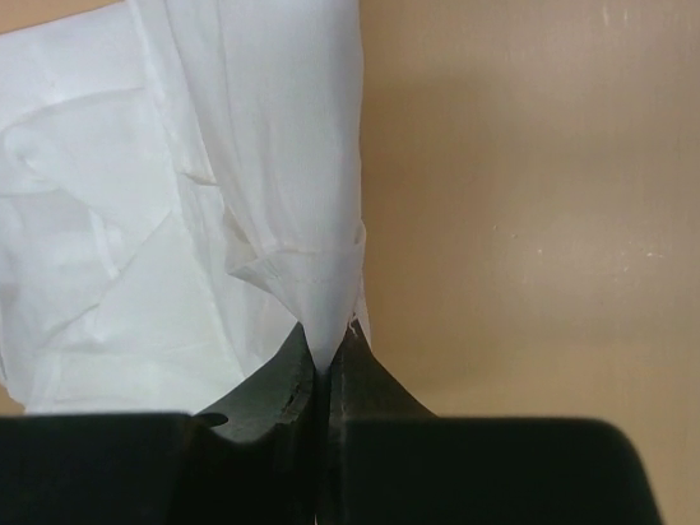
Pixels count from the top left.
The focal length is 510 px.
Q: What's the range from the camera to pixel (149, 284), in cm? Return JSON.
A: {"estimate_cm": 29.0}
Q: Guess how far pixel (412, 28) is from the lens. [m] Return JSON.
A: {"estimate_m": 0.234}
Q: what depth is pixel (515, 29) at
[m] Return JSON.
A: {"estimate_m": 0.225}
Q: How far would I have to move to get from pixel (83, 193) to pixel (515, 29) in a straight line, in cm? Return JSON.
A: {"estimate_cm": 24.5}
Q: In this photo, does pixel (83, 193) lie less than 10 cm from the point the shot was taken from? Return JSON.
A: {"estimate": false}
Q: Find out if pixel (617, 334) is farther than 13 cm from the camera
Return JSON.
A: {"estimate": true}
